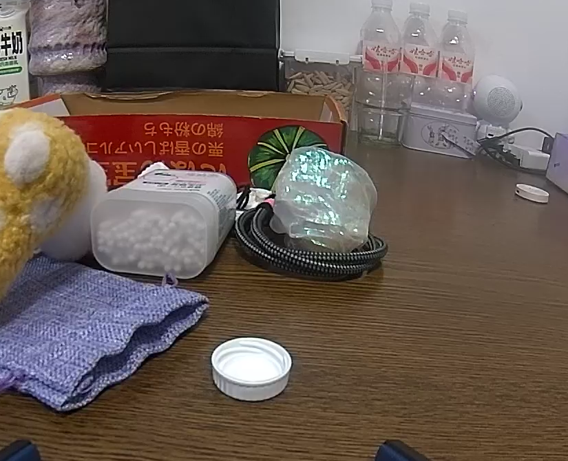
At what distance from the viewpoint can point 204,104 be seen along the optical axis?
1.913 ft

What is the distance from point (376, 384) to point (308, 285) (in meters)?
0.087

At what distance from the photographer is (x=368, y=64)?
0.745m

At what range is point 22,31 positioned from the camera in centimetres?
72.7

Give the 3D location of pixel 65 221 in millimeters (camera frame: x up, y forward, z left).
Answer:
(7, 228, 103)

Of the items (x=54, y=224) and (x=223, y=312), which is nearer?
(x=54, y=224)

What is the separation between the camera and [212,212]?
26.6 centimetres

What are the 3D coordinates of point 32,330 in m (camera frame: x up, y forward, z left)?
(-0.041, 0.200, 0.109)

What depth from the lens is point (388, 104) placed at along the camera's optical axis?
726 millimetres

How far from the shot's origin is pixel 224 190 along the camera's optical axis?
0.974 ft

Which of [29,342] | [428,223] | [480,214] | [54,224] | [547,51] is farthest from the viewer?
[547,51]

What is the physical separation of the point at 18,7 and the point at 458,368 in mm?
851

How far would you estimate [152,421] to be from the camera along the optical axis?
16.7cm

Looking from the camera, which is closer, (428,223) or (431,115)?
(428,223)

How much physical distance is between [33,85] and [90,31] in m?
0.142

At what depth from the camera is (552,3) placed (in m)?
0.754

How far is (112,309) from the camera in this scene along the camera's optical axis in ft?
0.703

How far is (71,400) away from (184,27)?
2.155 feet

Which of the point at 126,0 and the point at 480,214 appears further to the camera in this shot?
the point at 126,0

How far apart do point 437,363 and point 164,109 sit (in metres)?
0.469

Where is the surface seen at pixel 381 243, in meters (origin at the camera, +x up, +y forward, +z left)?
(-0.007, 0.318, -0.061)

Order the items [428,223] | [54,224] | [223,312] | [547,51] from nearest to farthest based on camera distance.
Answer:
[54,224], [223,312], [428,223], [547,51]

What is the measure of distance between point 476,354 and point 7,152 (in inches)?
9.02
